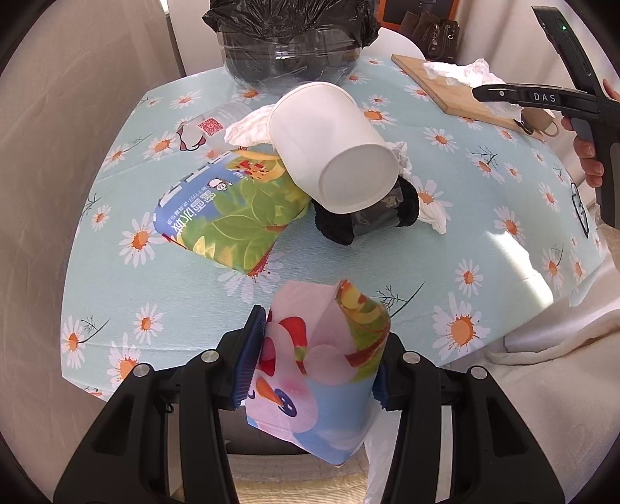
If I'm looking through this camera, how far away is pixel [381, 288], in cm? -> 19.0 centimetres
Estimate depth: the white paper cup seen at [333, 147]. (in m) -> 0.116 metres
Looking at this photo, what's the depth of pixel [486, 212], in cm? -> 22.6 centimetres
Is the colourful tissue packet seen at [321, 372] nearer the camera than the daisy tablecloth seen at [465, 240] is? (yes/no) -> yes
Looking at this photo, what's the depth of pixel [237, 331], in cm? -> 9.3 centimetres
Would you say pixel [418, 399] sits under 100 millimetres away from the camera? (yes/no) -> yes
